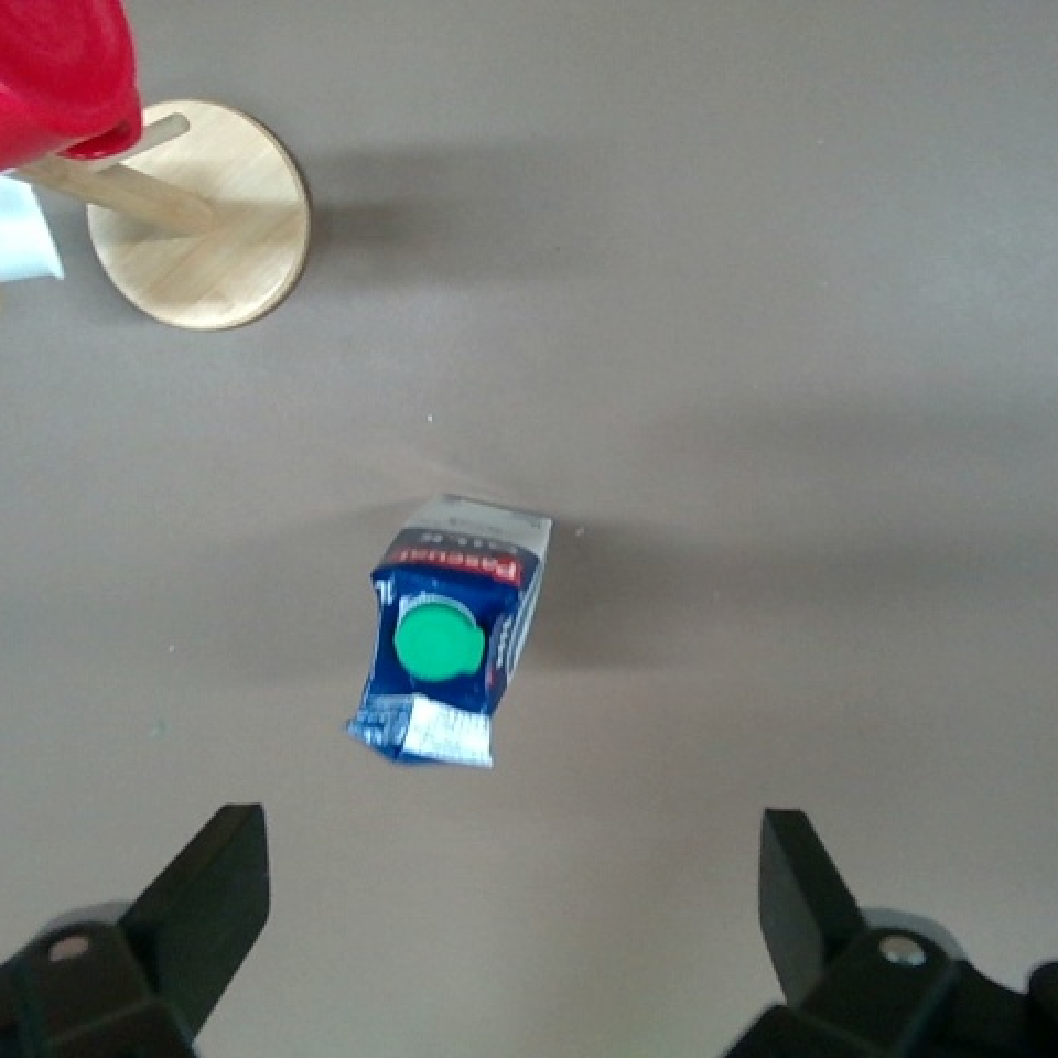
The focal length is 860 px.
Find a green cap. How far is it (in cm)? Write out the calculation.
Position in the image: (439, 644)
Edges: (398, 652), (478, 629)
Apparent size = √((478 - 398)² + (652 - 629)²) = 83 px
True size ≈ 3.4 cm
Distance = focal length × true size / apparent size = 860 × 3.4 / 83 = 35.2 cm
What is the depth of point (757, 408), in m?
0.517
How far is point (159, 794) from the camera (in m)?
0.574
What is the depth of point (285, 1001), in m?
0.610
